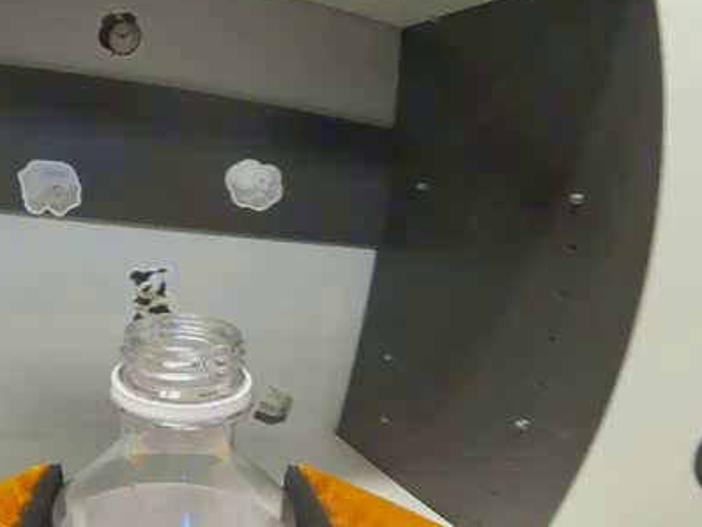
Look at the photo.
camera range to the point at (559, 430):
0.30 meters
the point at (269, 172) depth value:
0.41 meters
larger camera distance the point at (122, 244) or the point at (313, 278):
the point at (313, 278)
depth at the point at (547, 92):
0.33 meters
